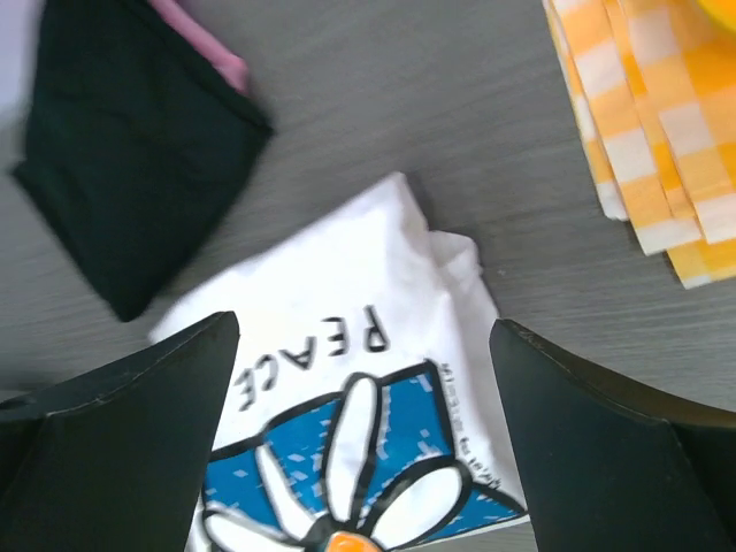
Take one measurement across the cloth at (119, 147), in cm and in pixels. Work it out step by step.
Actual size ≈ 18.1 cm
Endpoints: (36, 69), (210, 233)
Size in the image = sqrt((210 - 36)^2 + (233 - 69)^2) = 239 px
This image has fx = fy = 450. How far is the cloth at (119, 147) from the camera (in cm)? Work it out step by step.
Depth = focal length * actual size / size in the image = 450 * 18.1 / 239 = 34.1 cm
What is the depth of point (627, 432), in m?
0.071
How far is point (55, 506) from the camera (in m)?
0.067
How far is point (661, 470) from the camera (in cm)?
6.3
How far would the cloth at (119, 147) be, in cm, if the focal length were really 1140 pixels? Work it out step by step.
Depth = focal length * actual size / size in the image = 1140 * 18.1 / 239 = 86.3 cm
